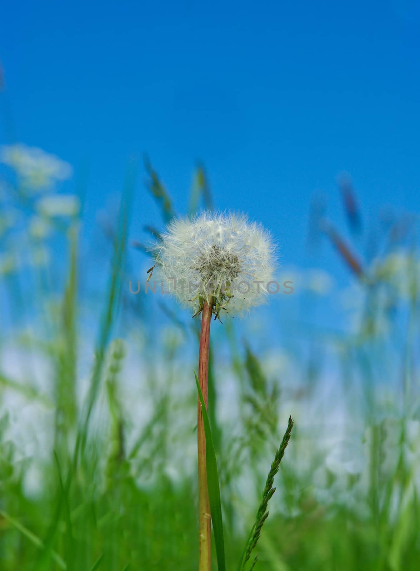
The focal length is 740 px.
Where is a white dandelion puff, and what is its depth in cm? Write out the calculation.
Location: (216, 262)
Edges: (154, 249), (273, 273)
Size in pixels = √((273 − 154)² + (273 − 249)²) = 121 px
Real size ≈ 4.4 cm
Depth = focal length × real size ÷ size in pixels = 740 × 4.4 ÷ 121 = 26.9 cm
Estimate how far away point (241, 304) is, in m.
0.269
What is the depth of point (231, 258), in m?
0.267
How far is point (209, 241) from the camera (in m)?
0.273
